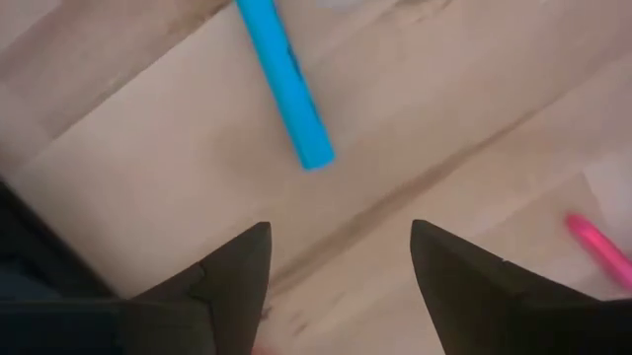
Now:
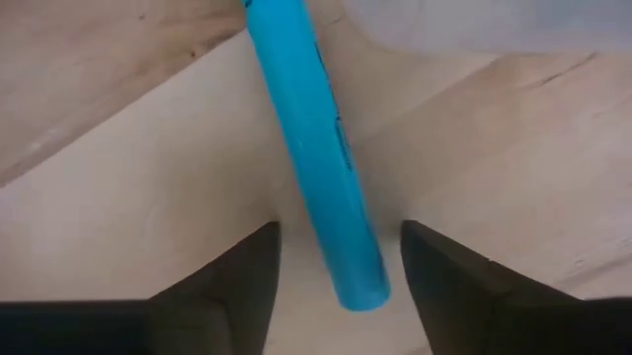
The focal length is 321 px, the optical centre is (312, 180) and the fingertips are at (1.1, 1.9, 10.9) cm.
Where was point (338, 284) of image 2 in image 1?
[299, 153]
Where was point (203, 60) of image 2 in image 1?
[208, 24]
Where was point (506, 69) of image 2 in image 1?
[394, 14]
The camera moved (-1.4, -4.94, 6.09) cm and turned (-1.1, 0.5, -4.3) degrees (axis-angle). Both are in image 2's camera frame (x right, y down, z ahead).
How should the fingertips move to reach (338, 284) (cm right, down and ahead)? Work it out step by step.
Match in image 1: (299, 153)
Lens distortion: small
With the camera's turn undone = (299, 153) rotated by (1.1, -0.5, 4.3) degrees = (298, 146)
Shift in y = 146 - 284 = -138 px
Pixels from centre = 146 - 180 = -34 px
Depth = (focal length · move down - pixels from centre · move ahead) / shift = (321 · (-4.94) - (-34) · 6.09) / (-138) = (-1585.74 - (-207.06)) / (-138) = -1378.68 / (-138) = 10.0 cm
Right of the camera = (x - centre x) · depth / focal length = (338 - 312) · 10.0 / 321 = 0.8 cm
Down from the camera = (y - centre y) · depth / focal length = (284 - 180) · 10.0 / 321 = 3.2 cm
Offset = (right, down, depth) - fingertips = (0.8, 3.2, 10.0) - (1.1, 1.9, 10.9) = (-0.3, 1.3, -0.9) cm
If I closed now, would that point be between the fingertips? maybe
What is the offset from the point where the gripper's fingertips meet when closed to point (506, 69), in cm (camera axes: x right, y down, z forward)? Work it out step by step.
Match in image 1: (394, 14)
Lens distortion: small
With the camera's turn undone = (394, 14) rotated by (1.1, -0.5, 4.3) degrees = (404, 13)
Shift in x = 404 - 506 = -102 px
Pixels from centre = 404 - 312 = 92 px
Depth = (focal length · move right - pixels from centre · move ahead) / shift = (321 · (-1.4) - 92 · 6.09) / (-102) = (-449.4 - 560.28) / (-102) = -1009.68 / (-102) = 9.9 cm
Right of the camera = (x - centre x) · depth / focal length = (506 - 312) · 9.9 / 321 = 6.0 cm
Down from the camera = (y - centre y) · depth / focal length = (69 - 180) · 9.9 / 321 = -3.4 cm
Offset = (right, down, depth) - fingertips = (6.0, -3.4, 9.9) - (1.1, 1.9, 10.9) = (4.9, -5.3, -1.0) cm
If I closed now, would that point be between the fingertips? no
